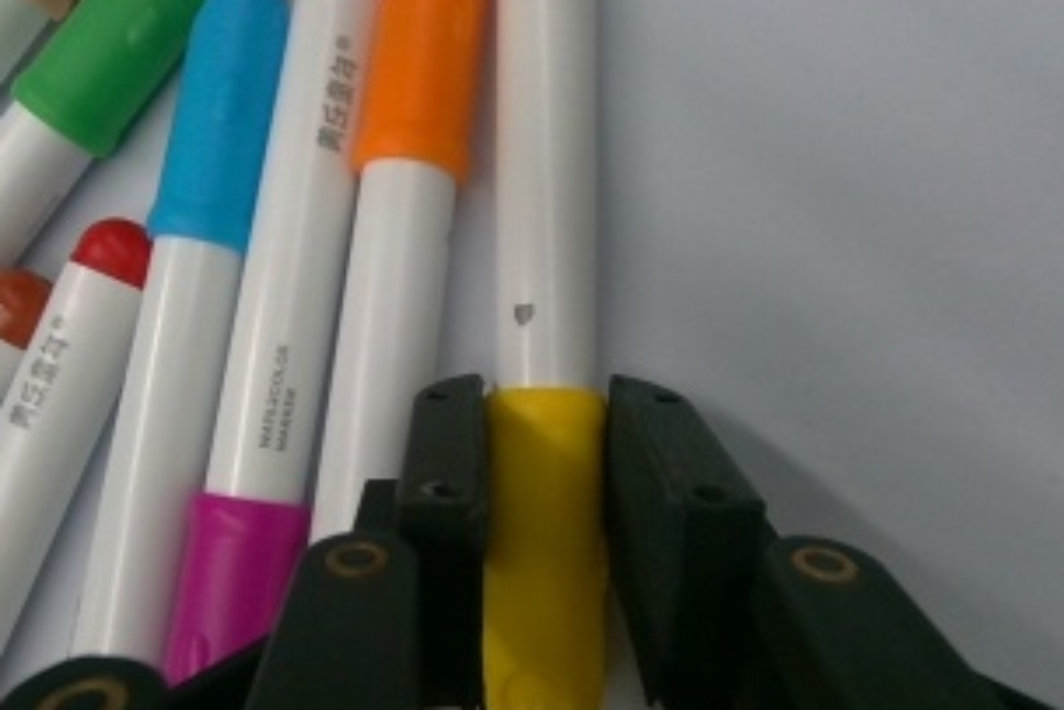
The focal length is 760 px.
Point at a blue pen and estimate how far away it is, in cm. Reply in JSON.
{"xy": [236, 57], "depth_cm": 12.5}
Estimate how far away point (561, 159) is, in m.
0.114
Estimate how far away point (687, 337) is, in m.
0.112
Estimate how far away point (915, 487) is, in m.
0.103
